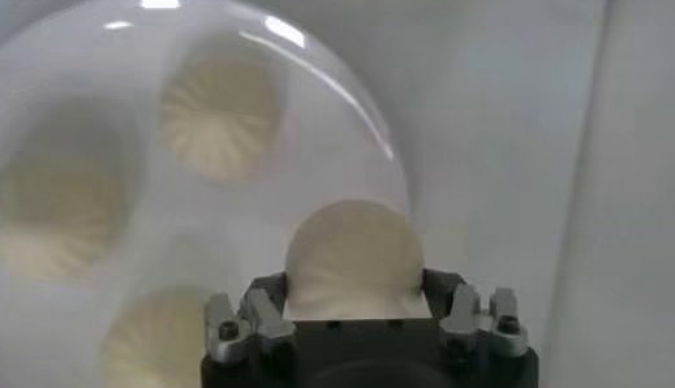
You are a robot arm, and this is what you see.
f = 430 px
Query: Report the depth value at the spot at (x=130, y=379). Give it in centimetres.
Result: 28.4
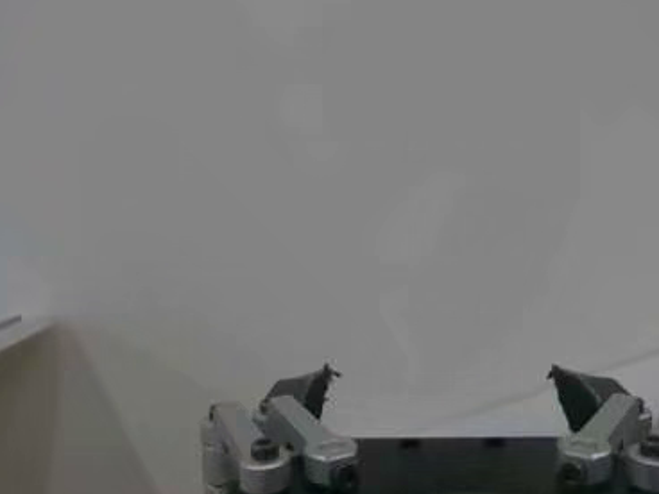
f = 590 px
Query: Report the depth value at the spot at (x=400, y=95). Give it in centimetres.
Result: 57.8
